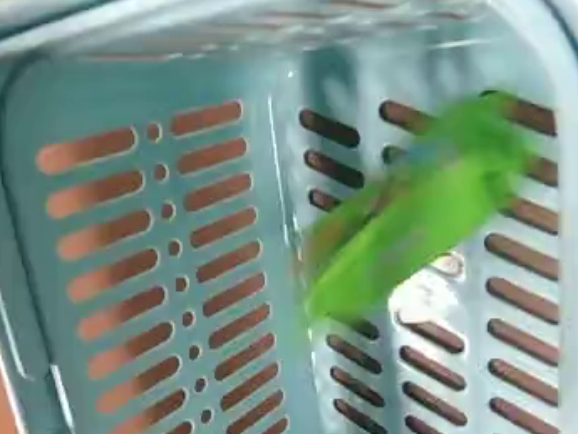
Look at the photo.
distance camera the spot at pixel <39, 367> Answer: The spot at pixel <39, 367> sits about 26.2 cm away.
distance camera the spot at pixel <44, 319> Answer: The spot at pixel <44, 319> sits about 26.1 cm away.
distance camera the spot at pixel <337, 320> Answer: The spot at pixel <337, 320> sits about 38.0 cm away.
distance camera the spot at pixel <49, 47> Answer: The spot at pixel <49, 47> sits about 20.6 cm away.
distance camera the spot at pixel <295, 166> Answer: The spot at pixel <295, 166> sits about 36.5 cm away.
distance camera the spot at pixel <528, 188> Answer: The spot at pixel <528, 188> sits about 30.5 cm away.
